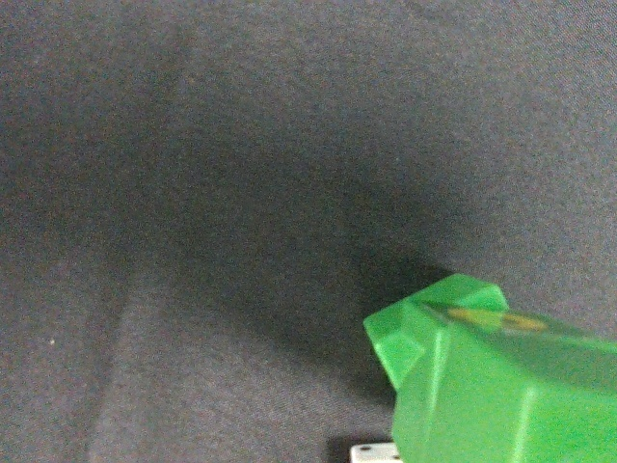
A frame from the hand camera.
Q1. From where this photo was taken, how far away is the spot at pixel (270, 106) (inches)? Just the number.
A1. 6.7

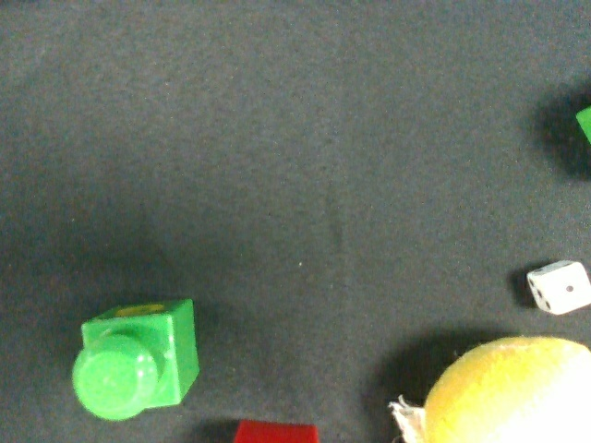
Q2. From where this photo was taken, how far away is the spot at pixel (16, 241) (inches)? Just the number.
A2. 9.1

